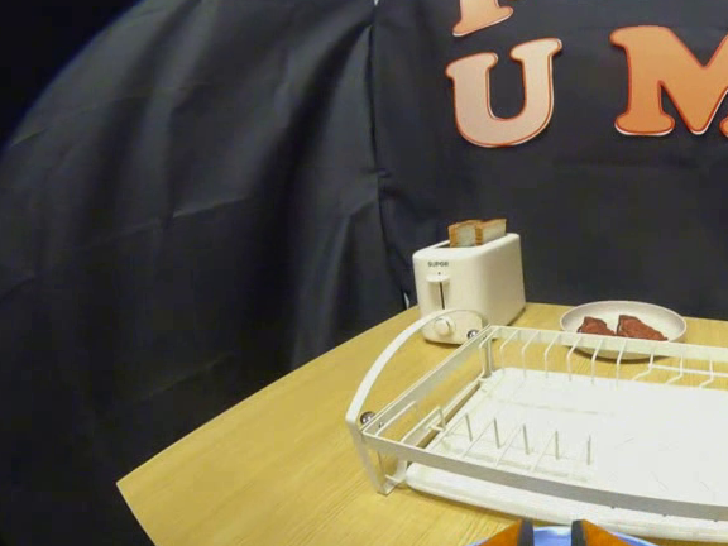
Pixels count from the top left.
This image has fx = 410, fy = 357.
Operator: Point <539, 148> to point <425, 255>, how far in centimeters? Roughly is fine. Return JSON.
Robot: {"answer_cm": 41}
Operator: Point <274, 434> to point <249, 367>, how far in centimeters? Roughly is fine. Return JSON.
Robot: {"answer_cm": 45}
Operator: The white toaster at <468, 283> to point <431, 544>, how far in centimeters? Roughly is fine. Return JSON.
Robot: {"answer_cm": 38}
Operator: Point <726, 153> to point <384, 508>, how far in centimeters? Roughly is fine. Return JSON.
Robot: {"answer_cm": 79}
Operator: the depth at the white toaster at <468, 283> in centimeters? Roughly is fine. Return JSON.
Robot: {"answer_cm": 54}
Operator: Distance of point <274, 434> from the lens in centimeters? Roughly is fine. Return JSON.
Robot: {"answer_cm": 45}
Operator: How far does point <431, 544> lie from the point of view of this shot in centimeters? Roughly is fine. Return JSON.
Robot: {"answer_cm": 24}
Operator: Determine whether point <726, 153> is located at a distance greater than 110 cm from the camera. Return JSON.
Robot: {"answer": false}
